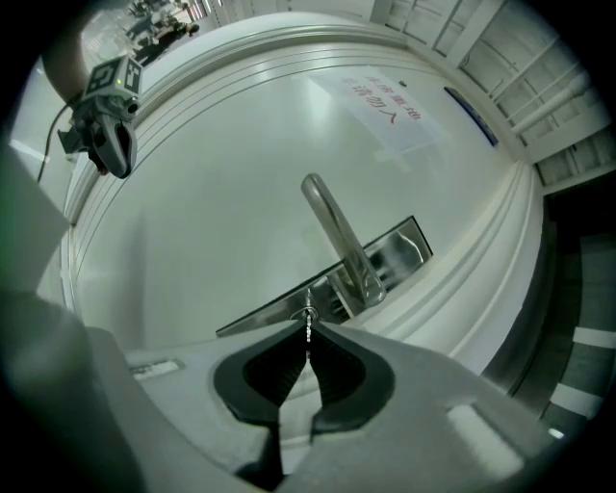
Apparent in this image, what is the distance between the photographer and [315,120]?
0.686 ft

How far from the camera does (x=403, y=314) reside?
0.152 meters

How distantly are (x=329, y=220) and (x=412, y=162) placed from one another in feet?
0.714

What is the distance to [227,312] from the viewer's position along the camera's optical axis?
0.178 m

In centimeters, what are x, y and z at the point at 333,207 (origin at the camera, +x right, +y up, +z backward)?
(2.2, 3.3, -12.1)

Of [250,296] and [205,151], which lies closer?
[250,296]

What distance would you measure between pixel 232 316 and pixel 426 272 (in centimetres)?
27.7

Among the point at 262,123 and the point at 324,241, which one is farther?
the point at 262,123

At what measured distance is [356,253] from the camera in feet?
0.386

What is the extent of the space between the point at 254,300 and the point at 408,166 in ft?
1.043

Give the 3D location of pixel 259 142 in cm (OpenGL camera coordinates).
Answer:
(-8.1, 17.1, -20.5)

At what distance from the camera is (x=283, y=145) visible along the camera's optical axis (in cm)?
20.4

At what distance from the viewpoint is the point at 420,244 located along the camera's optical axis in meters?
0.180

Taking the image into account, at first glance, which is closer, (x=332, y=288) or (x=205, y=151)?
(x=332, y=288)

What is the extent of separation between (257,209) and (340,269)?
0.448 feet

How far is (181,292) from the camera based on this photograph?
0.181 meters

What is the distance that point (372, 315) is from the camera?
16.4 centimetres

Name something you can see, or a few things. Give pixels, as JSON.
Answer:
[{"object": "key", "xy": [308, 326]}]
